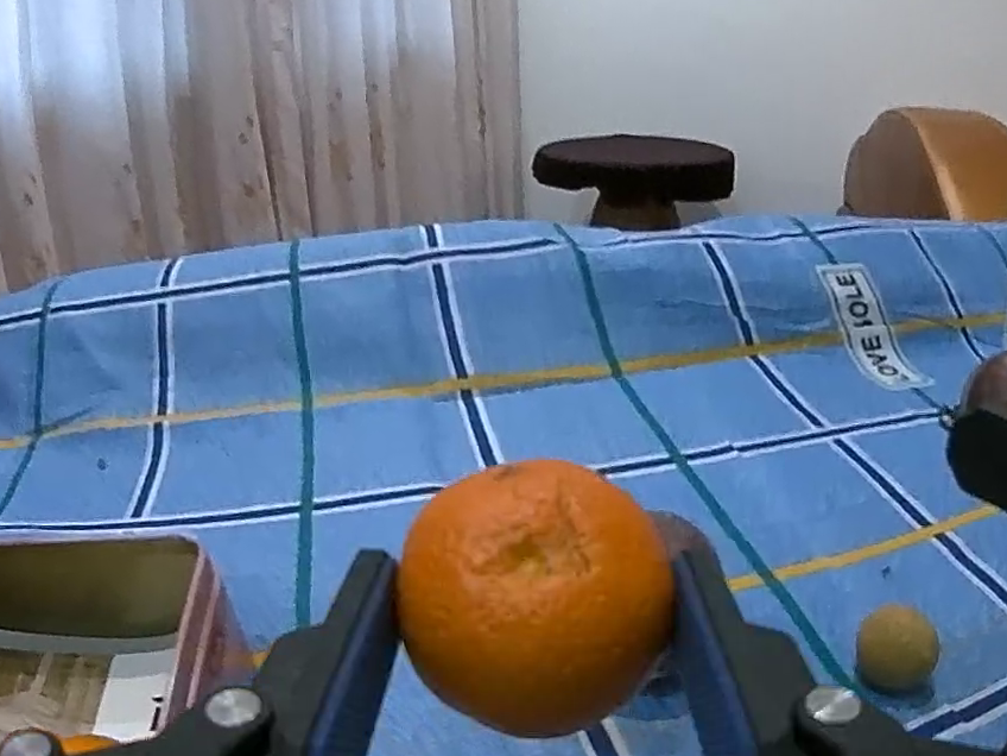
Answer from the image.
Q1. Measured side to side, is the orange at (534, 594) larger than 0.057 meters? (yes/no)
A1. no

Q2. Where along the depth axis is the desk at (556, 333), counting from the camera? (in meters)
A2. 0.375 meters

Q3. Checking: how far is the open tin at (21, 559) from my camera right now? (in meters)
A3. 0.185 meters

